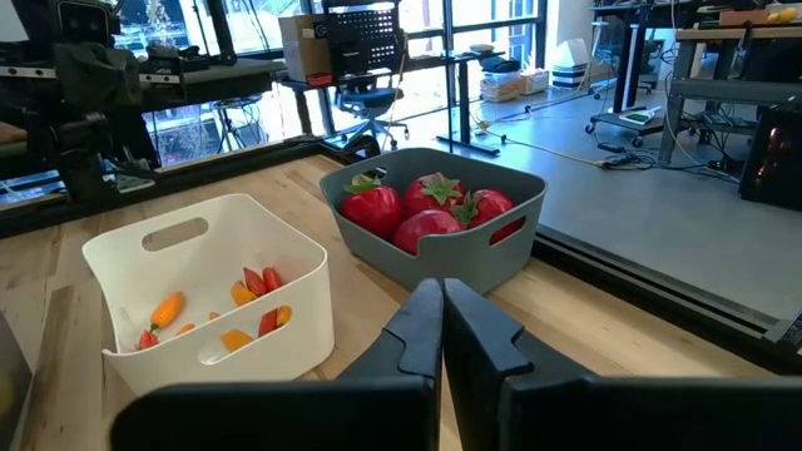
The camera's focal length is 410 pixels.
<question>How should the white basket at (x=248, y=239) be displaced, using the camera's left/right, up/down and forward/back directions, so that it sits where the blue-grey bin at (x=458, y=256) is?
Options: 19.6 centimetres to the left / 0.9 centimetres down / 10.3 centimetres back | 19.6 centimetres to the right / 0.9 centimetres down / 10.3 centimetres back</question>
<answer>19.6 centimetres to the right / 0.9 centimetres down / 10.3 centimetres back</answer>
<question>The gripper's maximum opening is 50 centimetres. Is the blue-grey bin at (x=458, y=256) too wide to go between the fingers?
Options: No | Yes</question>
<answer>No</answer>
